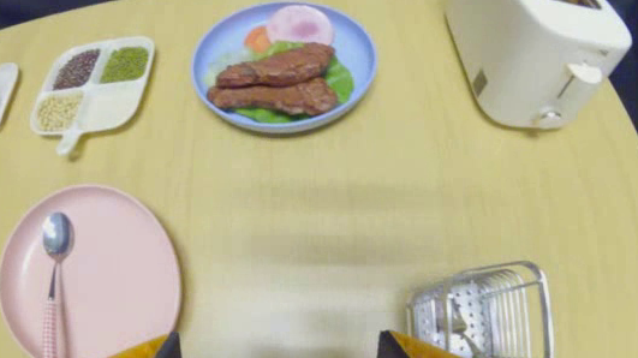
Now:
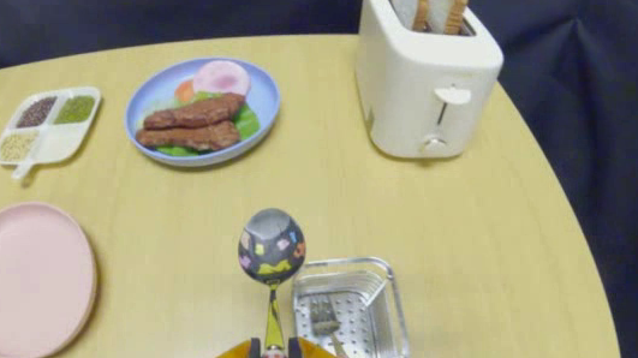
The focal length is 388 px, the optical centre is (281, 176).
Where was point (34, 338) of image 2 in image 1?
[109, 345]
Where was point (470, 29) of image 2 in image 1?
[592, 0]
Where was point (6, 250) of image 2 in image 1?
[61, 241]
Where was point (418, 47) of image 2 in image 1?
[553, 17]
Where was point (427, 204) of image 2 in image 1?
[536, 181]
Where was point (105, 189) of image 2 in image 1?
[174, 162]
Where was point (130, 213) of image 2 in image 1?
[212, 190]
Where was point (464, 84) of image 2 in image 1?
[595, 62]
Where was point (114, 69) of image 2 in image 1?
[166, 14]
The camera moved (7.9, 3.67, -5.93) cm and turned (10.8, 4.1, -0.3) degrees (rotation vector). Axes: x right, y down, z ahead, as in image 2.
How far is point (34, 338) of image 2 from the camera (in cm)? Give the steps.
Same point in image 1: (109, 345)
Lens distortion: too large to triangulate
Depth by eye: about 31.1 cm
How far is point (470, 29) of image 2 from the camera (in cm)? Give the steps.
Same point in image 1: (592, 0)
Lens distortion: too large to triangulate
Depth by eye: about 35.5 cm
